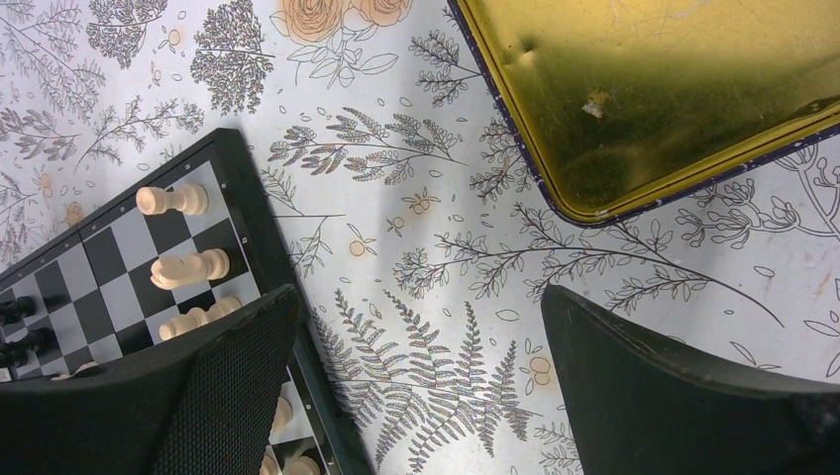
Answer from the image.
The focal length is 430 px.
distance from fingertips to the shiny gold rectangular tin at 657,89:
4.7 inches.
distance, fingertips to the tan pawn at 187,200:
6.0 inches.
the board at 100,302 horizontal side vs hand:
Left.
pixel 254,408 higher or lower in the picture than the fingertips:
Lower.
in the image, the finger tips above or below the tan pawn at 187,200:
Below.
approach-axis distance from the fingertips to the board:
2.7 inches.
